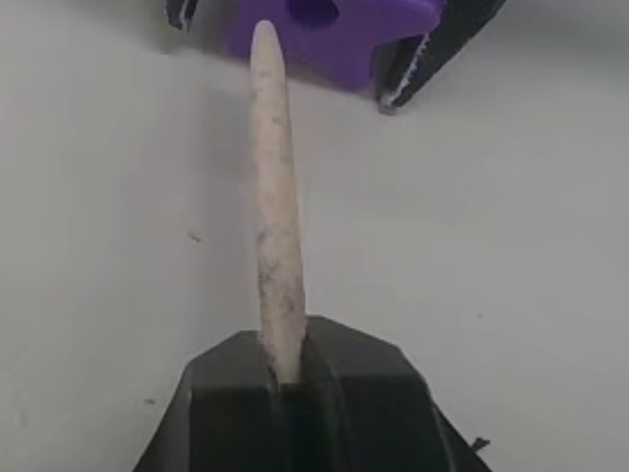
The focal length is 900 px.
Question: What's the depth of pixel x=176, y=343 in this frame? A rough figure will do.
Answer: Pixel x=176, y=343 has a depth from the camera of 0.11 meters.

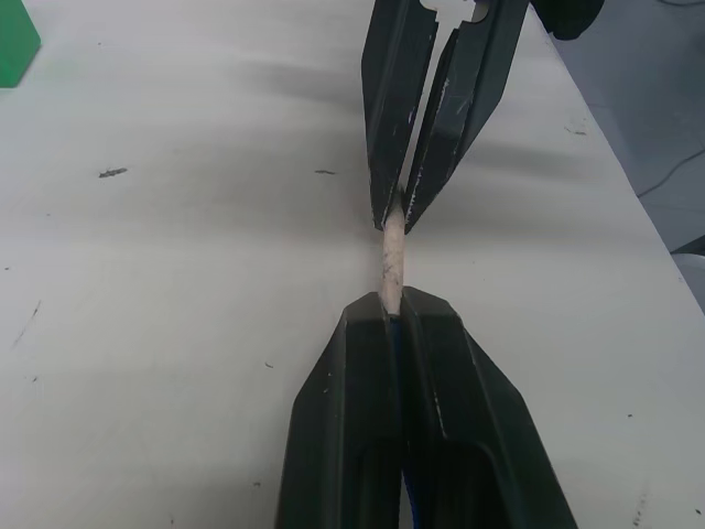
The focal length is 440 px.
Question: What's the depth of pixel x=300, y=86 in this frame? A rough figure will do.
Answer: Pixel x=300, y=86 has a depth from the camera of 0.16 meters.

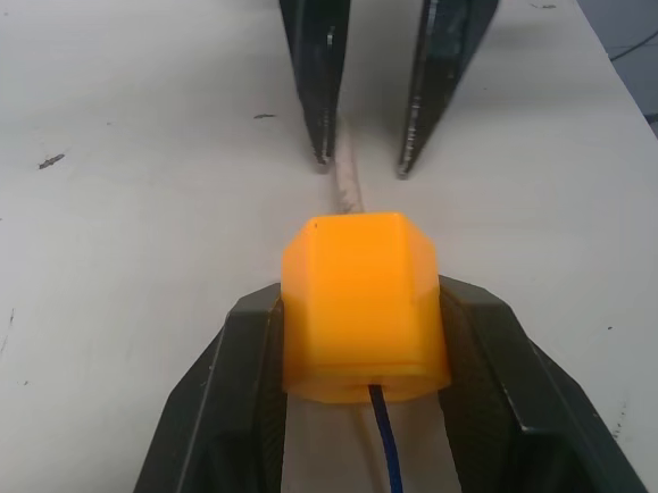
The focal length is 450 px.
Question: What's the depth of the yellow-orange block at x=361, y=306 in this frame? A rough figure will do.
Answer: The yellow-orange block at x=361, y=306 has a depth from the camera of 0.08 meters.

